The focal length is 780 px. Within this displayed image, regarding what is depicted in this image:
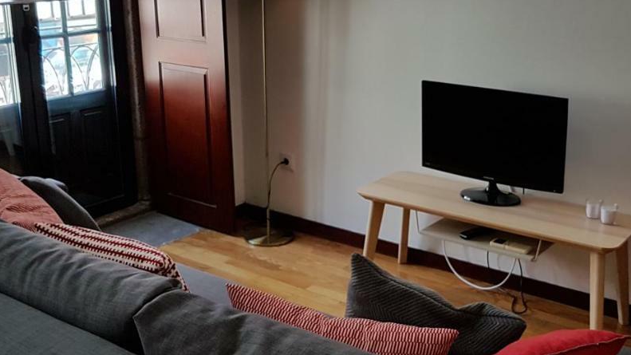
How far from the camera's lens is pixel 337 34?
3899 millimetres

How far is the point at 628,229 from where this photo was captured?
9.92ft

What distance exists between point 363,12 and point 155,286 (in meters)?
2.42

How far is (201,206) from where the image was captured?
440 centimetres

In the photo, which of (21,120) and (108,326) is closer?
(108,326)

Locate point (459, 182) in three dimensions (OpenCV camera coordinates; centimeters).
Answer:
(67, 2, 361)

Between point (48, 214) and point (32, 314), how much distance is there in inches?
29.0

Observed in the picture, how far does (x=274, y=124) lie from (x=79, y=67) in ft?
3.47

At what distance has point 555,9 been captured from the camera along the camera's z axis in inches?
126

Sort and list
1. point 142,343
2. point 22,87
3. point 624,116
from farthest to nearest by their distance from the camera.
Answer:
point 22,87
point 624,116
point 142,343

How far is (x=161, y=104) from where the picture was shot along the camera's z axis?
14.4ft

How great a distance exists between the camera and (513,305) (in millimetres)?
3484

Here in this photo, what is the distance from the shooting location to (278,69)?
4.19 metres

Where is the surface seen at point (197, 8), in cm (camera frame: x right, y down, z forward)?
(-60, -87, 404)

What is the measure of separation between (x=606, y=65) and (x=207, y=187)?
7.31 ft

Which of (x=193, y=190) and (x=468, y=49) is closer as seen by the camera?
(x=468, y=49)

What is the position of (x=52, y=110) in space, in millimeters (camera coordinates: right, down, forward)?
(-1344, -345, 4116)

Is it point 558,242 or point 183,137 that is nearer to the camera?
point 558,242

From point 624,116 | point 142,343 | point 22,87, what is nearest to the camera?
point 142,343

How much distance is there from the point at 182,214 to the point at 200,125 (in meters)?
0.58

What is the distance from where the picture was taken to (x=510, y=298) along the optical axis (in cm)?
355

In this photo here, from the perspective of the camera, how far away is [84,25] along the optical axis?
13.7ft

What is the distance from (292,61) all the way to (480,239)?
145 cm
